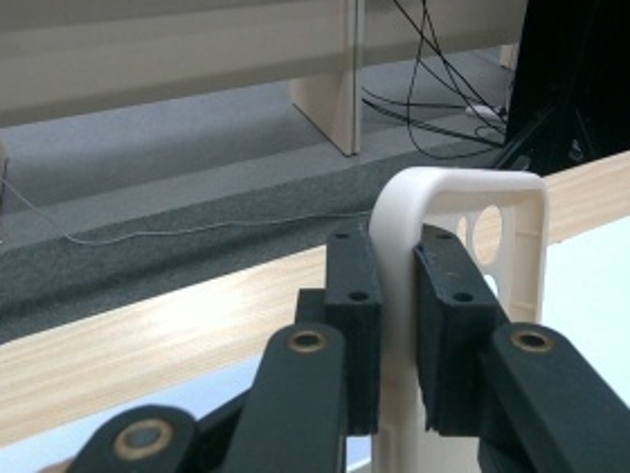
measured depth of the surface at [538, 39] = 126.0 centimeters.
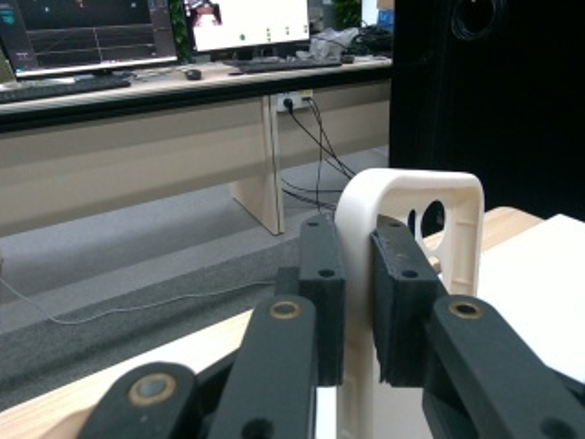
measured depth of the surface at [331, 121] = 181.7 centimeters.
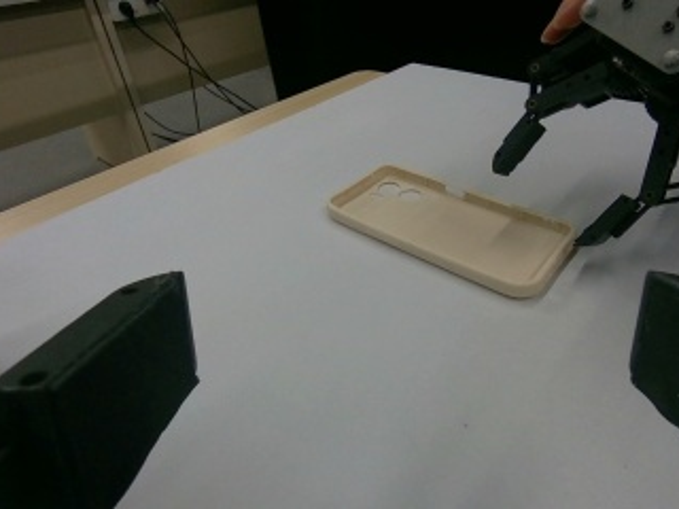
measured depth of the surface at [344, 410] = 21.5 centimeters.
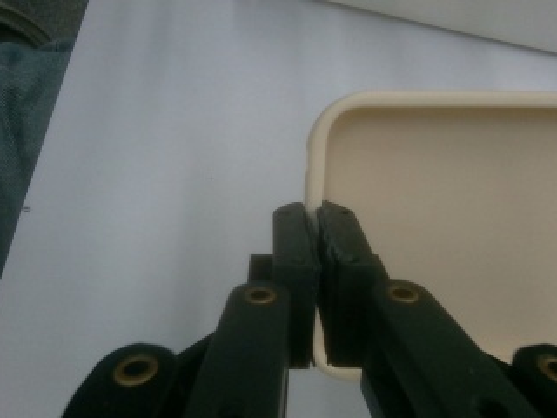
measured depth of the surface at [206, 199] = 19.0 centimeters.
